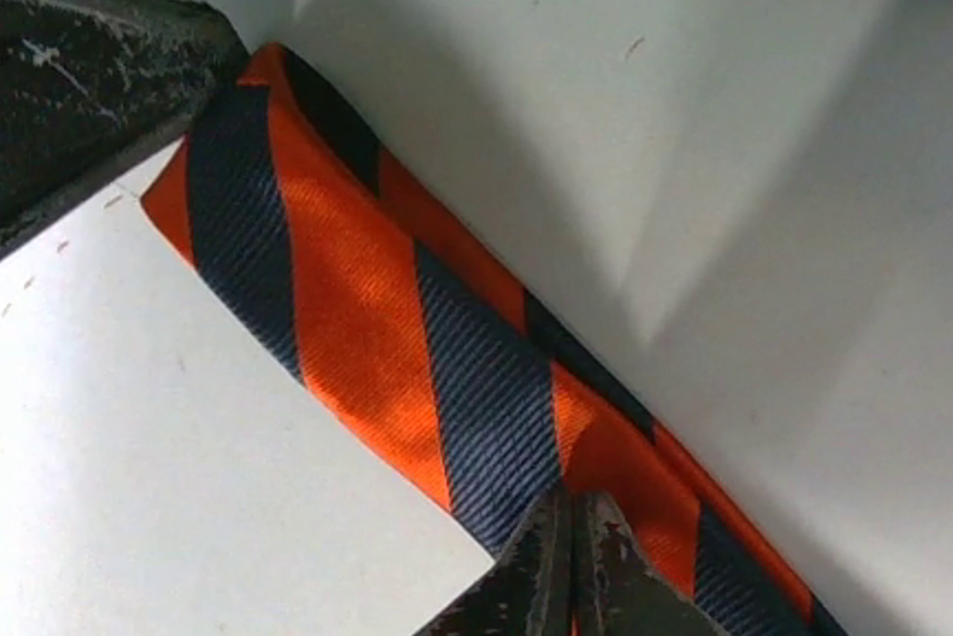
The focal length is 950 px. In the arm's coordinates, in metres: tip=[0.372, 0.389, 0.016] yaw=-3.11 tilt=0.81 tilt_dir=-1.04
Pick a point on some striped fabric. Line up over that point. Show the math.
Striped fabric: pixel (390, 311)
Where the gripper would land: (592, 495)
Offset right in the picture ~ -0.023 m
Offset up in the picture ~ 0.031 m
Picture right, in the arm's axes = (cos(yaw), sin(yaw)) = (cos(-3.11), sin(-3.11)) = (-1.000, -0.032)
Picture up, in the arm's axes = (-sin(yaw), cos(yaw)) = (0.032, -1.000)
Move = offset right * picture right + offset up * picture up = -0.023 * (-1.000, -0.032) + 0.031 * (0.032, -1.000) = (0.024, -0.030) m
Goal = tip + move = (0.372, 0.389) + (0.024, -0.030) = (0.396, 0.359) m
Length of the move = sqrt(0.024**2 + (-0.030)**2) = 0.038 m
Lined up before moving (within 0.02 m)? 0.038 >= 0.02, so no
